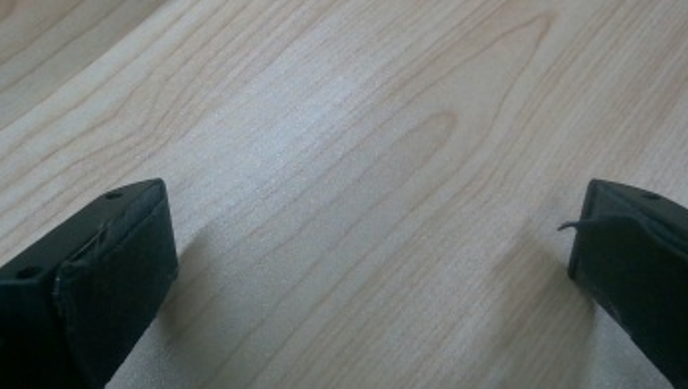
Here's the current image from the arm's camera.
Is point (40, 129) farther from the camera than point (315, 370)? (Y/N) Y
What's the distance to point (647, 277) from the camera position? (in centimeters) Approx. 7.1 cm
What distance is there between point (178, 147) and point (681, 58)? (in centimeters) Approx. 14.3 cm
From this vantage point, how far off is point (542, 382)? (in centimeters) Approx. 8.8 cm
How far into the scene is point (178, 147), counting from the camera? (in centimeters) Approx. 11.0 cm
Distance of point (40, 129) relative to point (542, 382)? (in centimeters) Approx. 13.5 cm
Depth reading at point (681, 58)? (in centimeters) Approx. 12.4 cm
